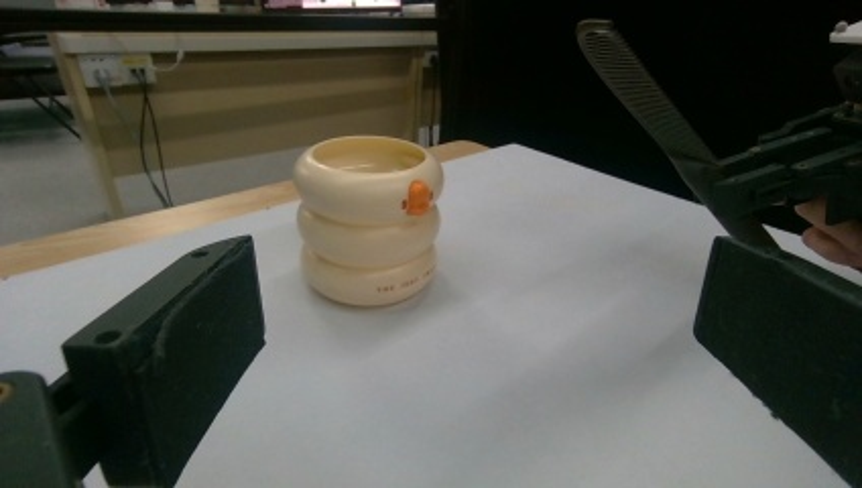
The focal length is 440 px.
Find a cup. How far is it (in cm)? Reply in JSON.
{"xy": [366, 220], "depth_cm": 27.5}
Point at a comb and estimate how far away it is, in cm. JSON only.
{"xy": [651, 100], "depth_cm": 24.7}
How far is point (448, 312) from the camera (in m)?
0.32
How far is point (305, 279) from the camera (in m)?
0.34
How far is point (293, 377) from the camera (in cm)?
25.9
